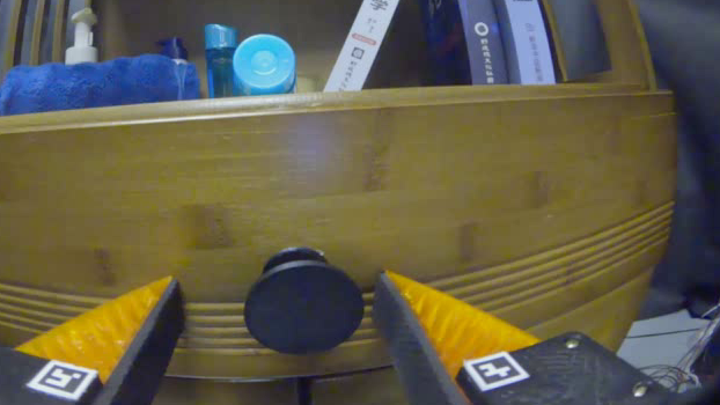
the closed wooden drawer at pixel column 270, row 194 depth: 6.3 in
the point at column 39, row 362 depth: 2.5 in
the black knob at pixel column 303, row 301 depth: 5.4 in
